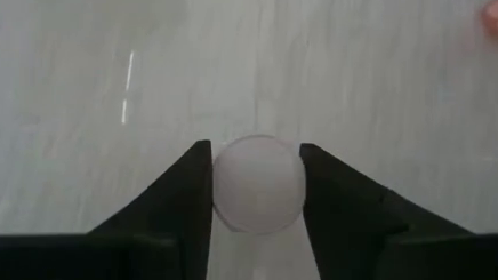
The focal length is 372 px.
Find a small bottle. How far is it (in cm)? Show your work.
Location: (257, 183)
Edges: (259, 134), (259, 234)
Size in pixels = 234 − 134 = 100 px
True size ≈ 2.5 cm
Depth = focal length × true size / size in pixels = 372 × 2.5 / 100 = 9.3 cm
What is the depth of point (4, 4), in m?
0.172
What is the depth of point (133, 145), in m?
0.163
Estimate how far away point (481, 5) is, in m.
0.192
